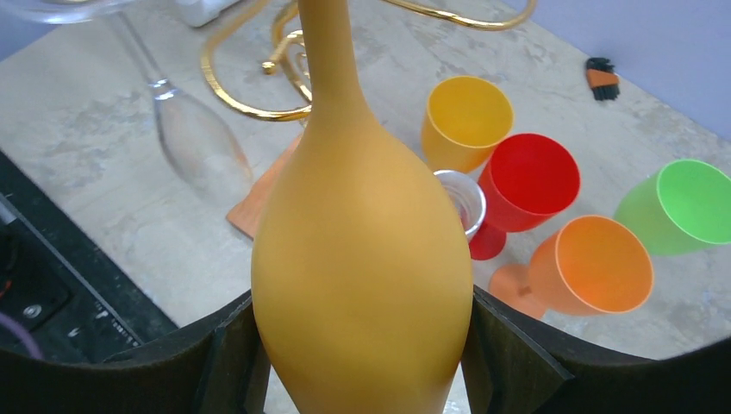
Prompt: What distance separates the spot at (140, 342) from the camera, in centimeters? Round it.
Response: The depth is 41 cm.

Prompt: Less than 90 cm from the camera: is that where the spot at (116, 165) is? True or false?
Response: true

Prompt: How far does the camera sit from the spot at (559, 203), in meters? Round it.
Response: The depth is 0.34 m.

